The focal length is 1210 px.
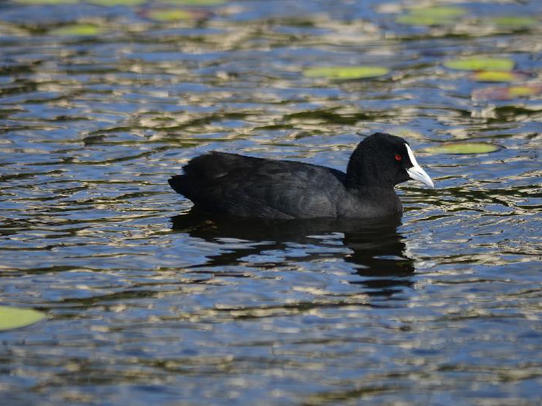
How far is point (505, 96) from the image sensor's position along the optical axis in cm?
1374

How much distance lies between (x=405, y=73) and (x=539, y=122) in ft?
8.14

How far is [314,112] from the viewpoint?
44.3 ft

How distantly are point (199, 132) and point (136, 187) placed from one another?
1.83 metres

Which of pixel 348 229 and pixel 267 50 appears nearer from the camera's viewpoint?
pixel 348 229

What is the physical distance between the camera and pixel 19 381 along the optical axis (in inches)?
283

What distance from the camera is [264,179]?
34.5 ft

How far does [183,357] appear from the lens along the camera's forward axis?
294 inches

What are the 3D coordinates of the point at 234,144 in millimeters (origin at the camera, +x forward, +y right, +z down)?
(12477, -372, -607)

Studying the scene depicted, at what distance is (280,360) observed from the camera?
24.3 feet

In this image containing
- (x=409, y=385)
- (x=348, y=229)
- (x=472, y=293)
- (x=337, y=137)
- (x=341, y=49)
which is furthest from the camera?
(x=341, y=49)

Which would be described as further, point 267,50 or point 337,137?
point 267,50

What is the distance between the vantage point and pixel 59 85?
14.5 metres

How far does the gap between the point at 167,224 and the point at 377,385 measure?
12.1 feet

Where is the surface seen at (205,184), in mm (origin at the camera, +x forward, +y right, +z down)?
(10579, -574, -163)

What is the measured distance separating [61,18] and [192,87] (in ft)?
12.6

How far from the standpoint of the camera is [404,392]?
6.99m

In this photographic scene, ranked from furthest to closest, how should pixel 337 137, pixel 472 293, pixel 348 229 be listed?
pixel 337 137, pixel 348 229, pixel 472 293

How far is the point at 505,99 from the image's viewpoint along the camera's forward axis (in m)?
13.7

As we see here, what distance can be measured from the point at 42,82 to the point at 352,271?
267 inches

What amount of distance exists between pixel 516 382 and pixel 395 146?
3.83 meters

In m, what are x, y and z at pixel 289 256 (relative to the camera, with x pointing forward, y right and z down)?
(9.45, 0.15, 0.42)

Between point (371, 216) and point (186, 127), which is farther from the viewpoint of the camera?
point (186, 127)
